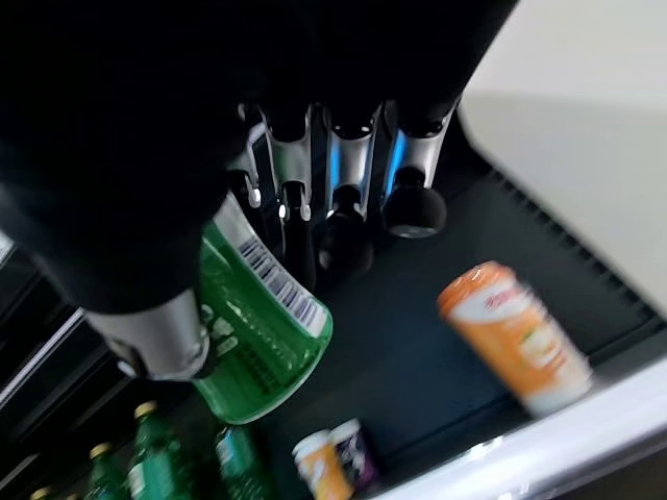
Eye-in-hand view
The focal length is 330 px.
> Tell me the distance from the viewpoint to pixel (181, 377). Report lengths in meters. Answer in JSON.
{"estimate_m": 0.091}
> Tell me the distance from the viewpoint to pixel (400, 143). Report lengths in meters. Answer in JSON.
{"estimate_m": 0.113}
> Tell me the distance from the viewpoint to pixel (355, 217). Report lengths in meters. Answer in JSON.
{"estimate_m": 0.140}
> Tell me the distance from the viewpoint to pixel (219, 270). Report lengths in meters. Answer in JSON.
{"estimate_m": 0.104}
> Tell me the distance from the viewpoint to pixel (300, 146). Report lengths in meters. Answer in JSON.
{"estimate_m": 0.127}
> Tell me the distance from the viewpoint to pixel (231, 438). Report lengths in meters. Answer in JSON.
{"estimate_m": 0.492}
